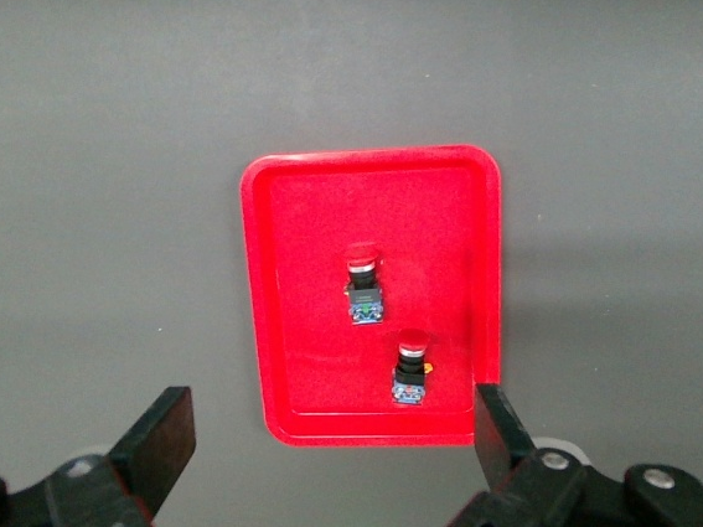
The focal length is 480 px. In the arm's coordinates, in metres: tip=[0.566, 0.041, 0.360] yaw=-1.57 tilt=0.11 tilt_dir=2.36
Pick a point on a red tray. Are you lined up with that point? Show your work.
Red tray: at (274, 305)
Where the gripper would land: (382, 236)
Error right in the picture ≈ -0.123 m
Error up in the picture ≈ -0.079 m
Picture right, in the arm's axes = (cos(yaw), sin(yaw)) = (cos(-1.57), sin(-1.57)) = (0.001, -1.000)
Picture up, in the arm's axes = (-sin(yaw), cos(yaw)) = (1.000, 0.001)
Move = error right × picture right + error up × picture up = -0.123 × (0.001, -1.000) + (-0.079) × (1.000, 0.001) = (-0.079, 0.123) m
Target = tip + move = (0.566, 0.041) + (-0.079, 0.123) = (0.487, 0.164) m
Distance to move = √((-0.079)² + 0.123²) = 0.146 m
Lined up (within 0.02 m)? 0.146 ≥ 0.02, so no
